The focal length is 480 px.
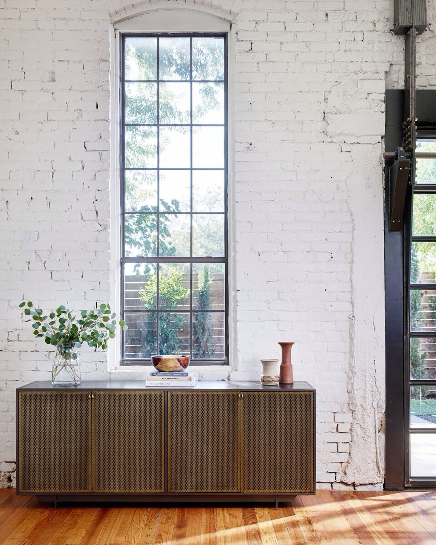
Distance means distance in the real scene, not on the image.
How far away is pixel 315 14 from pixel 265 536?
3.72 m

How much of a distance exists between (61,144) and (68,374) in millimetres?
1755

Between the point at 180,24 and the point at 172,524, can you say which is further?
the point at 180,24

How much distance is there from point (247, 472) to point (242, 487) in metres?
0.10

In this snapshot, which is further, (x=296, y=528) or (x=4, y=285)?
(x=4, y=285)

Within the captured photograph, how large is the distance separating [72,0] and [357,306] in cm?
325

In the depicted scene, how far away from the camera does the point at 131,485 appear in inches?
127

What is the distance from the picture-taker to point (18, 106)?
3732 millimetres

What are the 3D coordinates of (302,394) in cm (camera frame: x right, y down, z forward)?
(57, 83, 326)

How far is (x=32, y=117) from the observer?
3732 millimetres

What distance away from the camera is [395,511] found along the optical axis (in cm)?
324

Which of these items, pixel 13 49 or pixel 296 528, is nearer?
pixel 296 528

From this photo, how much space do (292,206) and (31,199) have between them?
203 centimetres

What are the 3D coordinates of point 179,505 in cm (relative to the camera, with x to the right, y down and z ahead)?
(-26, 160, 330)

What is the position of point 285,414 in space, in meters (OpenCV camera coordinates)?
(0.45, 0.96, 3.25)

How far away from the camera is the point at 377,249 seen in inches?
146

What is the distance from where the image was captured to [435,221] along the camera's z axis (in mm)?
3807

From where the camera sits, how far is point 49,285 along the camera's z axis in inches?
147

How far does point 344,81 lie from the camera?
3734mm

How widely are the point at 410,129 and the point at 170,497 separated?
10.4ft

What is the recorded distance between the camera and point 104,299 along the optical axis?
372 cm
